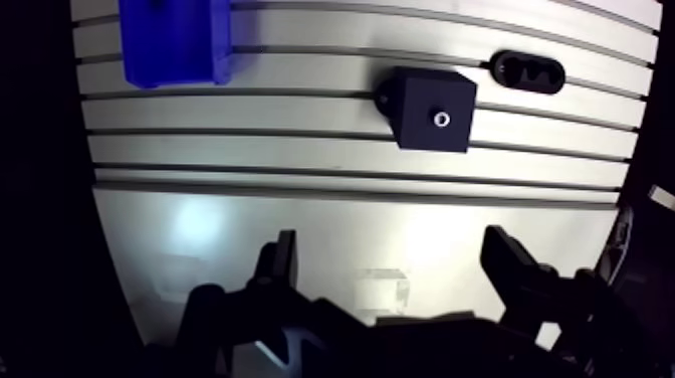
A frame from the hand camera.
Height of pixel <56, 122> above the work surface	0.03 metres
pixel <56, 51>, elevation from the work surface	0.02 metres
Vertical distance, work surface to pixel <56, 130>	0.03 metres
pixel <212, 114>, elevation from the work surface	0.00 metres
